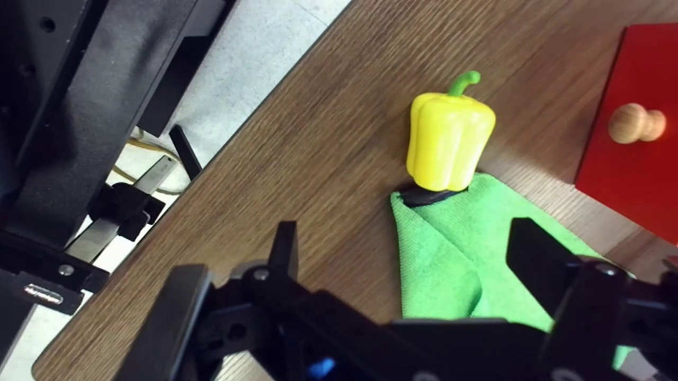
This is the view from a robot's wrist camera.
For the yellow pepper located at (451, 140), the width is 2 inches.
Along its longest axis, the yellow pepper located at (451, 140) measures 3 inches.
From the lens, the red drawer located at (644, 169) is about 9 inches away.
